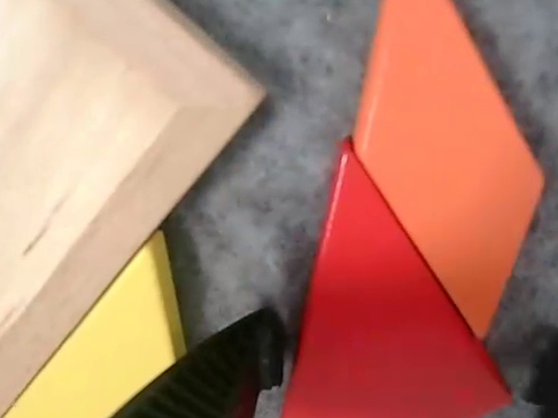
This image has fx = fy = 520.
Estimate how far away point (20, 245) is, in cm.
10.0
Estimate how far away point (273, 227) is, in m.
0.102
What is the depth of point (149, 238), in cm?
9.6
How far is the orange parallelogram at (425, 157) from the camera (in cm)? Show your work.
True span ≈ 2.5 cm
Endpoints: (375, 184), (510, 112)
Span in pixels = sqrt((510 - 375)^2 + (184 - 112)^2) = 153 px
Depth = focal length * true span / span in pixels = 520 * 2.5 / 153 = 8.5 cm
